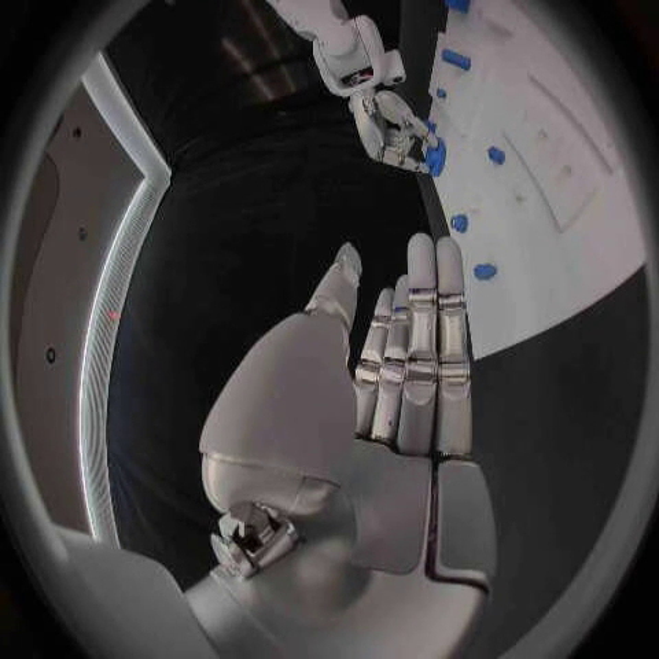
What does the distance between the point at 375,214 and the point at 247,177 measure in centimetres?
84.2

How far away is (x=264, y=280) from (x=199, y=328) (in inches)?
14.03

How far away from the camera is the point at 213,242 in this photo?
864mm

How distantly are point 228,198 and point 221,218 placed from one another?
0.144m

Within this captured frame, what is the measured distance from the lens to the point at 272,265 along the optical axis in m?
0.815

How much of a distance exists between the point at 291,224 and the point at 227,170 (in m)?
0.751

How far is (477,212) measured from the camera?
7.31 inches

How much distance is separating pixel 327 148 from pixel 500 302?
1345 mm

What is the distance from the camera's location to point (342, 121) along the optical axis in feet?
3.890

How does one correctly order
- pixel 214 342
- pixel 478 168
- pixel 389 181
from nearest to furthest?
pixel 478 168, pixel 214 342, pixel 389 181

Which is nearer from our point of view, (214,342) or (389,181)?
(214,342)

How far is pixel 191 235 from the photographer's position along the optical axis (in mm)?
884

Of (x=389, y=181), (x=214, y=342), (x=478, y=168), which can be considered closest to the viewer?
(x=478, y=168)

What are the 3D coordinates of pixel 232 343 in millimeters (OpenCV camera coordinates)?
(-419, 47, 714)

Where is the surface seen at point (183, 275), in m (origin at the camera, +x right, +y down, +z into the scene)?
(-0.818, -0.238, 0.810)

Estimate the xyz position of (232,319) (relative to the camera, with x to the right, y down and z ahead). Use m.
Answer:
(-0.440, -0.037, 0.750)

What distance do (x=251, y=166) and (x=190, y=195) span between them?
49.9 centimetres

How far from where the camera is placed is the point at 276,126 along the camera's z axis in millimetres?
1165

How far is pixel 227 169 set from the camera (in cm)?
103.5

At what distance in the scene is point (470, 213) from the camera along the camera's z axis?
7.93 inches

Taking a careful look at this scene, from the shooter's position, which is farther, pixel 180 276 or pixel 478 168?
pixel 180 276

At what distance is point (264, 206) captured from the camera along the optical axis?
0.917 meters

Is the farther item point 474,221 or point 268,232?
point 268,232
